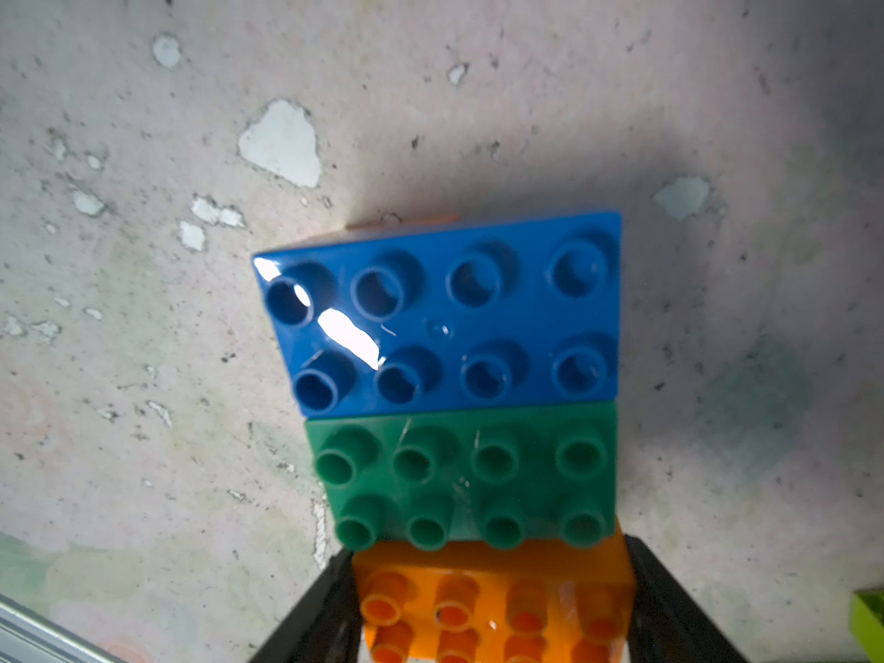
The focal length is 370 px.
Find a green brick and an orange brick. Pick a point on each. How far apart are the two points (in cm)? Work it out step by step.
Green brick: at (462, 476), depth ≈ 7.6 cm
Orange brick: at (491, 603), depth ≈ 8.3 cm
Gap in the image plane ≈ 2.9 cm
Depth gap = 8.3 − 7.6 = 0.7 cm
Straight-line distance = √(gap in the image plane² + depth gap²) = √(2.9² + 0.7²) = 3.0 cm
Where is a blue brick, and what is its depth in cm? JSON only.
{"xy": [440, 315], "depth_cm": 6.6}
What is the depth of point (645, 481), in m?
0.122
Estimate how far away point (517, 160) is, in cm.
9.3
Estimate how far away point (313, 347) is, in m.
0.071
